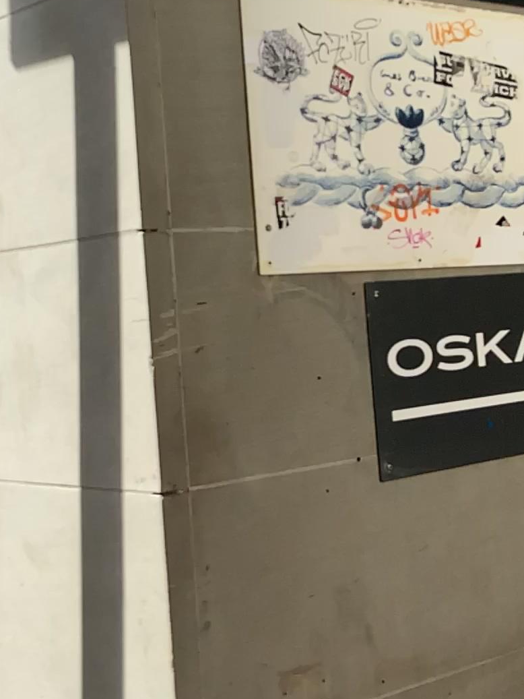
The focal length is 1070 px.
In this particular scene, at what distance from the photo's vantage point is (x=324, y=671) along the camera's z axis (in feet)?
6.79

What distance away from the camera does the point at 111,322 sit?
77.4 inches

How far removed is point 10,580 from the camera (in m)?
2.24

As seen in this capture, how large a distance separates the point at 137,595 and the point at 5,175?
2.83 feet

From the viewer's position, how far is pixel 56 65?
2.02m

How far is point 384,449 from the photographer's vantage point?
7.08 feet

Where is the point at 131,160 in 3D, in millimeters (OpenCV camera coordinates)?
(-230, -334, 1898)

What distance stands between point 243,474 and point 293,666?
0.37m

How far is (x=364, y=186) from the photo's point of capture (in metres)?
2.14

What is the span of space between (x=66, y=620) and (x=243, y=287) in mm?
734

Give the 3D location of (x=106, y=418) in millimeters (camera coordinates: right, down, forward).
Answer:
(-283, 125, 1995)

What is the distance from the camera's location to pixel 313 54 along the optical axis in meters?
2.07

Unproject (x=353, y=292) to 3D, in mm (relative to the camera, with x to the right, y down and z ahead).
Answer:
(183, -114, 2125)

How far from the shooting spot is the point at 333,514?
2091 millimetres

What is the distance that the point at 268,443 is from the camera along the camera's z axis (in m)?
2.01
